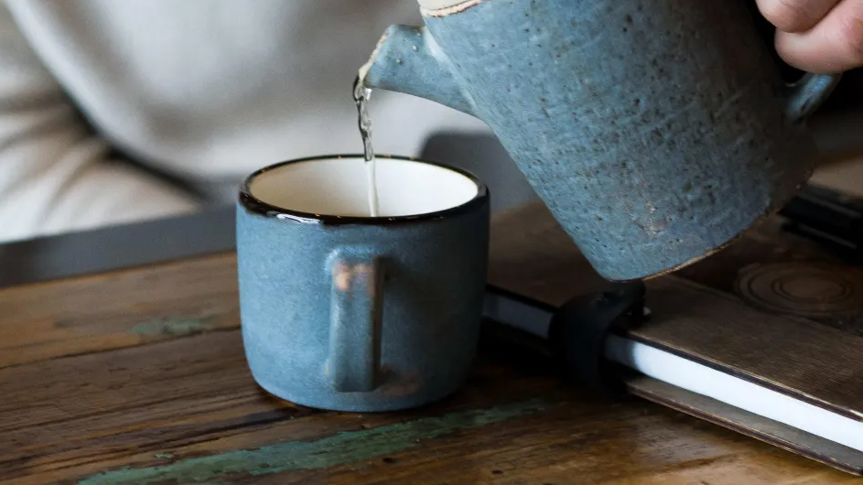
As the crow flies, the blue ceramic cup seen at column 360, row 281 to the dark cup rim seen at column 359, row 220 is 2.0 centimeters.
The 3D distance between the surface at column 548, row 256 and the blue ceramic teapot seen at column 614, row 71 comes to 15.1 centimeters.
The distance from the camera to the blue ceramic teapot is 51.7 centimeters.
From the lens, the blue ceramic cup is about 53.7 centimeters away.
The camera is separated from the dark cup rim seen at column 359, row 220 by 54.1 centimeters.
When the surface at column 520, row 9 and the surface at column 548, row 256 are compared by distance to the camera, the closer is the surface at column 520, row 9.
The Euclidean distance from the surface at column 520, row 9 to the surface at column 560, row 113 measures 3.9 centimeters.
